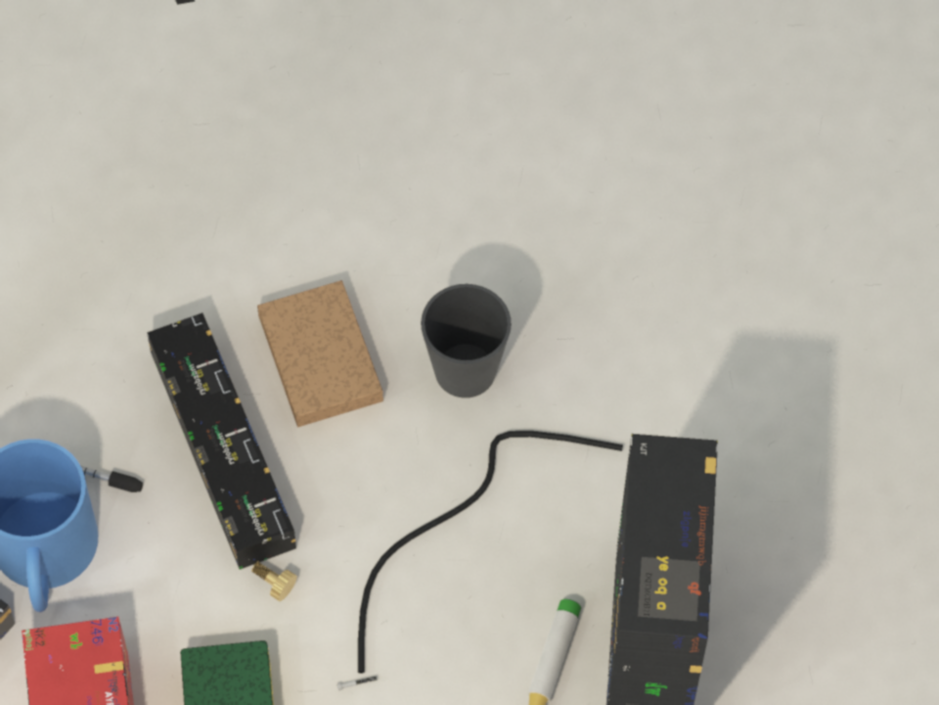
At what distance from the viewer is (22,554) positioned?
2226 millimetres

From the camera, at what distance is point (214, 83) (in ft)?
8.180

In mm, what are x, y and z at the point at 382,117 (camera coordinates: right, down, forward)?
(-72, -196, 2480)

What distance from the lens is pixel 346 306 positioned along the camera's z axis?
7.791ft

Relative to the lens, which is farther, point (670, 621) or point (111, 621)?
point (111, 621)

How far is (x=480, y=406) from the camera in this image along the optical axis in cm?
235.8

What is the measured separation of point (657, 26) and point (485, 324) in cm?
34.1

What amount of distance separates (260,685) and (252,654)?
2.6 cm

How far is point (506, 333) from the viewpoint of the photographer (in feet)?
7.537

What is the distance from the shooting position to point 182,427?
2335 millimetres

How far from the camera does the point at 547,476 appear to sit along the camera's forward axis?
2331mm

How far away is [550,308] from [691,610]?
16.12 inches

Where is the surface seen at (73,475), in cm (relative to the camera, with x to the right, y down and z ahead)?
(-30.1, 9.3, 226.2)

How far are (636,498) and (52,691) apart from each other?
17.74 inches

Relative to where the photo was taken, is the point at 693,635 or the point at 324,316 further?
the point at 324,316

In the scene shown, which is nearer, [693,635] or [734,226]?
[693,635]

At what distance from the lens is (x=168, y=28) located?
2518 millimetres
